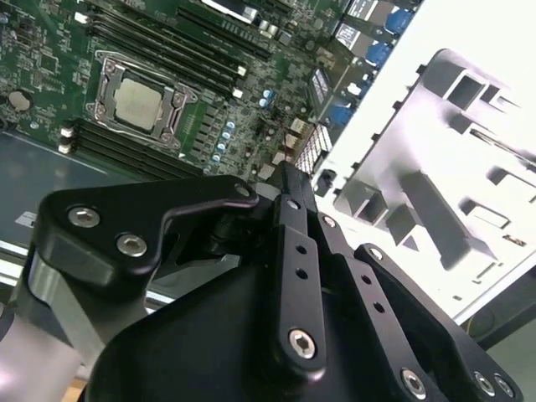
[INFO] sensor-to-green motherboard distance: 12.6 in.
